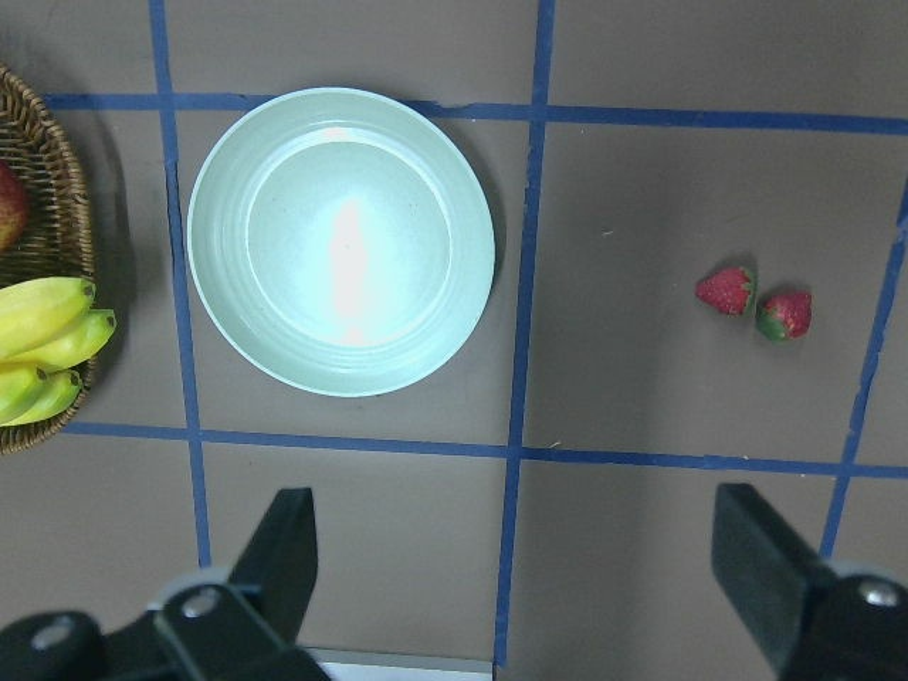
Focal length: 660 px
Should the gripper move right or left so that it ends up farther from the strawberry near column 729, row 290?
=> left
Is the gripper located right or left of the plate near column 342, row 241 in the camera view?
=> right
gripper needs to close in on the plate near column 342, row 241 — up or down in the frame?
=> up
